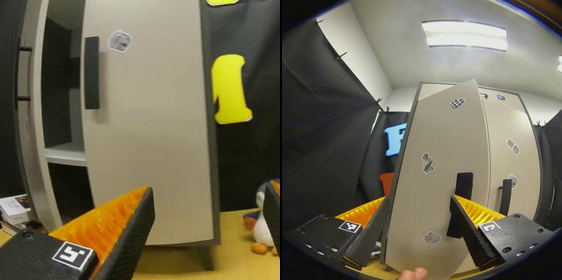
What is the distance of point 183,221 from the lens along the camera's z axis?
43.2 cm

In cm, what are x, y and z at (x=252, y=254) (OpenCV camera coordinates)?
(25.2, 34.3, 50.6)

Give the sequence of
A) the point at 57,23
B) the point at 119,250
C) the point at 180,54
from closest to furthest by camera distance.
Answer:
the point at 119,250
the point at 180,54
the point at 57,23

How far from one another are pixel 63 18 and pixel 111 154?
0.569 metres

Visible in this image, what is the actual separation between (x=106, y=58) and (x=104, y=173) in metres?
0.238

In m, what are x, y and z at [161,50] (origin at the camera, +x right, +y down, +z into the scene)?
(0.033, -0.175, 0.401)

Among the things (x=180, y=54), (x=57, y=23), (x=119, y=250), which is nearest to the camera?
(x=119, y=250)

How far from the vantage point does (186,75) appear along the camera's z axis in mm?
401

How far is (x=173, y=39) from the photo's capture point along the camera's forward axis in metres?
0.396

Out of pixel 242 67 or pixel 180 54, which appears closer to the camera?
pixel 180 54

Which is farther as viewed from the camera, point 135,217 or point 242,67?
point 242,67

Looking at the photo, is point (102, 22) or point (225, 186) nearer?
point (102, 22)

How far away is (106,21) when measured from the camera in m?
0.411

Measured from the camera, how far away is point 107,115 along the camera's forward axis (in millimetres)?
439

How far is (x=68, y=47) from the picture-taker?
0.841 m

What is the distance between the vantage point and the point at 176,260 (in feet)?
1.897

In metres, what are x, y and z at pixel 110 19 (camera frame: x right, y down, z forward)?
(-0.068, -0.250, 0.410)

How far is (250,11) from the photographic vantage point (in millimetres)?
774

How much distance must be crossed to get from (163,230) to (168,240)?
0.092 ft

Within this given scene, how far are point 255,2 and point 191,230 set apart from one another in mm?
951

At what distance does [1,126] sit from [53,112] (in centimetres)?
46.4

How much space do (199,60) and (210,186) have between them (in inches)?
9.83

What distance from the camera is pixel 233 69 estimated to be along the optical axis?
2.734 ft
